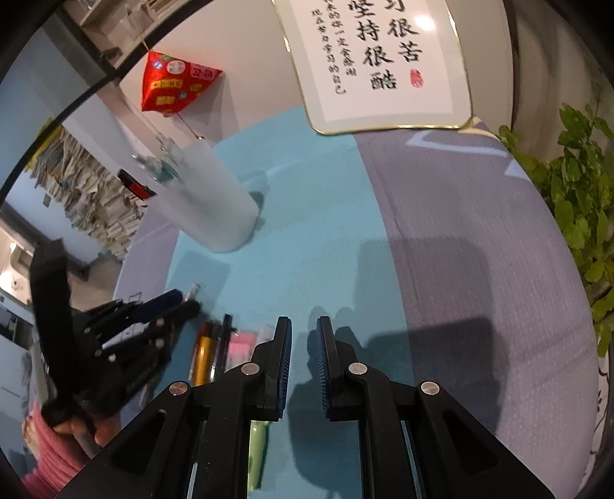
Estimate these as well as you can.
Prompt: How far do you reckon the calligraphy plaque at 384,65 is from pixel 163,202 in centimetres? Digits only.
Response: 24.9

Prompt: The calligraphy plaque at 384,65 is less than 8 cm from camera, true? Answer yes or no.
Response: no

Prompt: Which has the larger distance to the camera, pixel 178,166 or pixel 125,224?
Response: pixel 125,224

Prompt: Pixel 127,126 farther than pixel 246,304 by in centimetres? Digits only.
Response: 26.5

